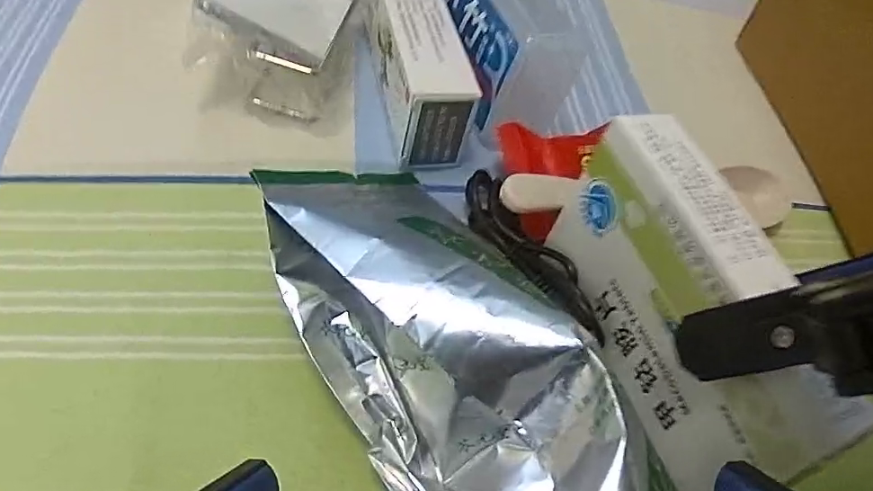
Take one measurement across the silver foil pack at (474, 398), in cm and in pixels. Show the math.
Physical size: about 6.8 cm
Edges: (369, 460), (585, 335)
Apparent size = sqrt((585 - 369)^2 + (460 - 335)^2) = 250 px
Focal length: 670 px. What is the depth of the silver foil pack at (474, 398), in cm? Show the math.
Depth = focal length * physical size / apparent size = 670 * 6.8 / 250 = 18.2 cm
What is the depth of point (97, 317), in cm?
18.5
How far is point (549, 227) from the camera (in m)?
0.23
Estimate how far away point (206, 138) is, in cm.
23.4
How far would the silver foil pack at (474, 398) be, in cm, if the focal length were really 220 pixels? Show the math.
Depth = focal length * physical size / apparent size = 220 * 6.8 / 250 = 6.0 cm
